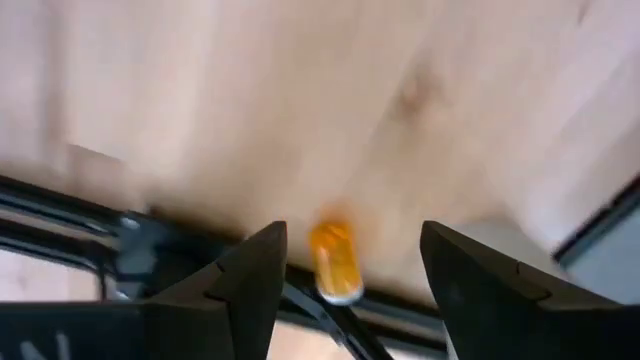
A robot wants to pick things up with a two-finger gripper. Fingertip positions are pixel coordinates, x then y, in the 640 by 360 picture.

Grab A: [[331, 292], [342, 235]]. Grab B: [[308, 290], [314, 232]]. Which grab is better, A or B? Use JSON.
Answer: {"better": "A", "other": "slips"}

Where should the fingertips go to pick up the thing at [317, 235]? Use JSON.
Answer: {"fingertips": [[296, 267], [378, 266]]}

